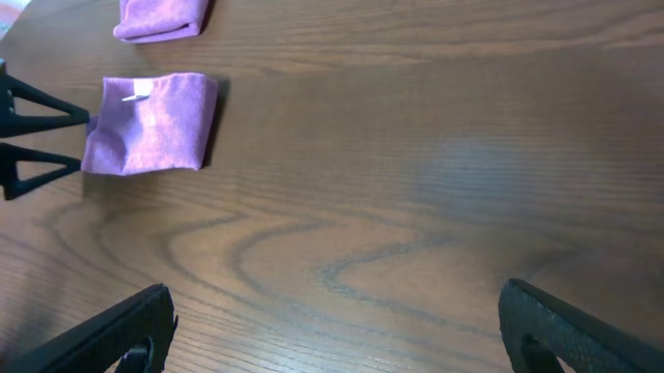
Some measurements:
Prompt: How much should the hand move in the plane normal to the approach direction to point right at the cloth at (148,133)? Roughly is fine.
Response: Move the gripper 21 centimetres left and 3 centimetres down.

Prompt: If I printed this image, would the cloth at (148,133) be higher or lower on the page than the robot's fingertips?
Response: In the image, the cloth at (148,133) appears higher than the robot's fingertips.

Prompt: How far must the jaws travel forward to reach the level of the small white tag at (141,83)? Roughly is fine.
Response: 34 centimetres in the pointing direction.

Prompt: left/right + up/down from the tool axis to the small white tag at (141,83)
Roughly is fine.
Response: That's 23 centimetres left and 2 centimetres up.

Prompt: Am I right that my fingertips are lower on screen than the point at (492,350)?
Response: No.

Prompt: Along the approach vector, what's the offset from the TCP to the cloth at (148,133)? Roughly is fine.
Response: I'd say 30 centimetres.

